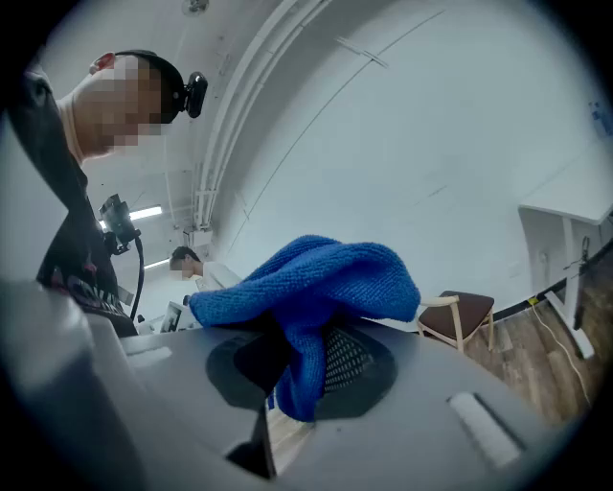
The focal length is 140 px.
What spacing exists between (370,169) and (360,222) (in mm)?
410

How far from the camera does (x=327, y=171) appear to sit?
1194 millimetres

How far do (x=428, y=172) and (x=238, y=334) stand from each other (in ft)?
3.681

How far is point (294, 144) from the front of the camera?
4.377 feet

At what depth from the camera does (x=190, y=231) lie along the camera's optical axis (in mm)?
3145

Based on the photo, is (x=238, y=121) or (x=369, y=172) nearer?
(x=369, y=172)

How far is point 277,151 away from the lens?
150.7 cm

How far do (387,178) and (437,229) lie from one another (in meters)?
0.478

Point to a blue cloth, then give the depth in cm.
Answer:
[316,278], 7.1 cm

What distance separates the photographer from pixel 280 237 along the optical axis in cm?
186.9

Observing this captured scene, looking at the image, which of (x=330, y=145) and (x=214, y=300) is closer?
(x=214, y=300)

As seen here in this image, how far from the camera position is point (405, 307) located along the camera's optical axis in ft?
0.239

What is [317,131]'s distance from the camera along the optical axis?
113.3 centimetres

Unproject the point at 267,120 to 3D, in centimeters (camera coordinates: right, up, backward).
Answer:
(-48.7, 149.1, -146.5)

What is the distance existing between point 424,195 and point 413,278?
0.600m

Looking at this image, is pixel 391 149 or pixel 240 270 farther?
pixel 240 270

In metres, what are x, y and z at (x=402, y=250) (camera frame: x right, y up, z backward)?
(0.697, -0.076, -0.941)

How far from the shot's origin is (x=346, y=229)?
47.98 inches
